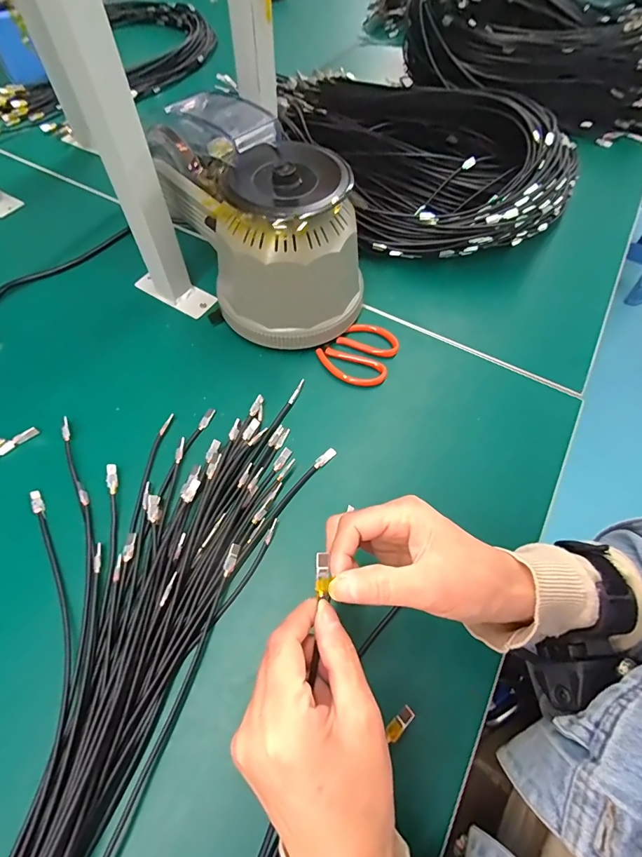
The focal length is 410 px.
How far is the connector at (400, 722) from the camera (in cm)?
24.8
